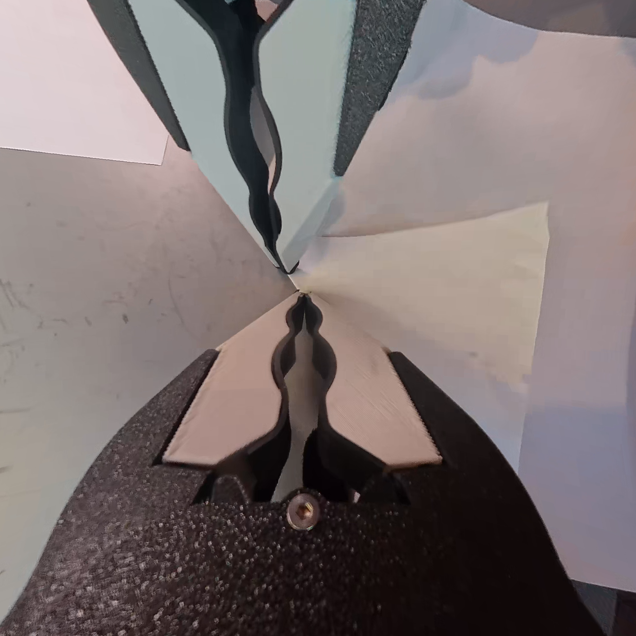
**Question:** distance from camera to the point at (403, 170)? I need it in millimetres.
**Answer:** About 168 mm from the camera.

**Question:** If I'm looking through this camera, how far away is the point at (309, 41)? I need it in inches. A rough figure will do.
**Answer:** Roughly 3 in.

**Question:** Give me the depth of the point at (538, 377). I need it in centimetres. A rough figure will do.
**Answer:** The camera is 15 cm from the point at (538, 377).

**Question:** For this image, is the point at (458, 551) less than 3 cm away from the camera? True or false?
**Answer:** False

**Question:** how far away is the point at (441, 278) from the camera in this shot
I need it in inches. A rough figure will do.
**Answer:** Somewhere near 6 in.

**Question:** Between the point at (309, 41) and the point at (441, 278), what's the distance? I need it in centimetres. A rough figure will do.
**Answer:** Close to 12 cm.

